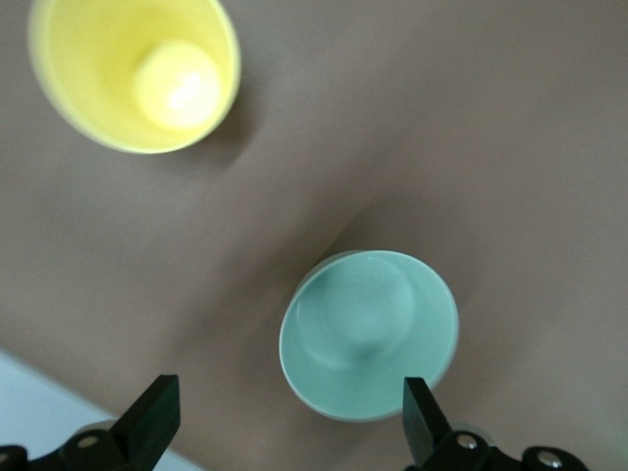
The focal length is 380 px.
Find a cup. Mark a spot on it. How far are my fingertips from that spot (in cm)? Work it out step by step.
Where the fingertips would meet: pixel (293, 383), depth ~ 16.4 cm
Cup: pixel (371, 318), depth ~ 27.0 cm
Forward = object depth - fingertip depth = 27.0 - 16.4 = 10.6 cm
Right of the fingertips ~ 4.9 cm
Down from the fingertips ~ -0.6 cm
Straight-line distance = sqrt(forward**2 + right**2 + down**2) = sqrt(10.6**2 + 4.9**2 + (-0.6)**2) = 11.7 cm
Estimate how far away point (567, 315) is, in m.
0.299
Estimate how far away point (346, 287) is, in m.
0.262
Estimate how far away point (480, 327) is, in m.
0.290
